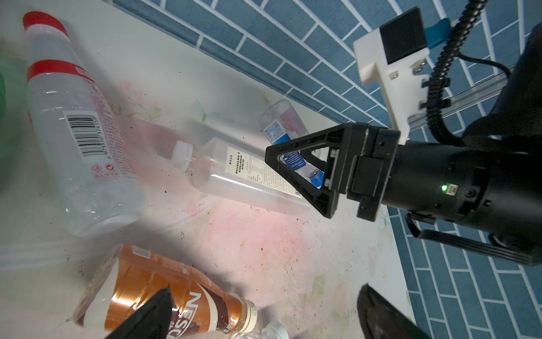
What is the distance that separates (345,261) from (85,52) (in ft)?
1.69

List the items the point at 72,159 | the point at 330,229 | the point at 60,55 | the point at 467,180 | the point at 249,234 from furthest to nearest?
the point at 330,229
the point at 249,234
the point at 60,55
the point at 72,159
the point at 467,180

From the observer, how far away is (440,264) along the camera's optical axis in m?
0.54

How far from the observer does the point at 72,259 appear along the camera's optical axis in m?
0.17

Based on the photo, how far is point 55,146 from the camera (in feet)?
0.49

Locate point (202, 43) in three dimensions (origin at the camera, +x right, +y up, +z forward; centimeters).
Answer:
(-11.0, 23.6, 33.7)

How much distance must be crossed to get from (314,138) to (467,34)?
0.369 ft

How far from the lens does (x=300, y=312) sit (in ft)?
0.99

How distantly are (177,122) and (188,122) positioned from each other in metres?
0.01

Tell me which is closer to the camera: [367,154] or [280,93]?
[367,154]

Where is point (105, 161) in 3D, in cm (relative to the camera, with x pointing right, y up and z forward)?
(-13.5, 1.9, 16.1)

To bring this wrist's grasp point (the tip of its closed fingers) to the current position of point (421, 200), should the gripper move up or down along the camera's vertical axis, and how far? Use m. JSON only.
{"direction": "up", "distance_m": 0.041}

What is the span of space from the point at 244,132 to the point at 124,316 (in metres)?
0.27

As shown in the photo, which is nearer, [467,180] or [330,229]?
[467,180]

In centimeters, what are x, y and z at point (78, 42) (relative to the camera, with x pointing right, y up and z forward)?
(-21.4, 15.6, 22.1)

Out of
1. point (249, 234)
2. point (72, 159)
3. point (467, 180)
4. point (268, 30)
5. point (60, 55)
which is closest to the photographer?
point (467, 180)

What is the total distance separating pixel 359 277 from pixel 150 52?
54.3 centimetres

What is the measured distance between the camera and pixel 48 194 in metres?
0.17

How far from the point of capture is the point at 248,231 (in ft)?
0.93

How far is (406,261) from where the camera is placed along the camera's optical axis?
604 mm

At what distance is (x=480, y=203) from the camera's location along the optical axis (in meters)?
0.12

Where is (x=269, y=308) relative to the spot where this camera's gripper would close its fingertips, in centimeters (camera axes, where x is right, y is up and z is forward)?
(0.9, -11.3, 17.8)

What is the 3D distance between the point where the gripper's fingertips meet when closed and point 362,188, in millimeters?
95

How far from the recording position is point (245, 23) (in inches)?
12.34

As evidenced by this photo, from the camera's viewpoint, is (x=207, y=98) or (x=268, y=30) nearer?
(x=207, y=98)

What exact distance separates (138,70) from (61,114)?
12.9 centimetres

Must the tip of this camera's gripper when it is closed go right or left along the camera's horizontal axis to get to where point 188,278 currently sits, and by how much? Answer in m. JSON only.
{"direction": "left", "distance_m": 0.069}
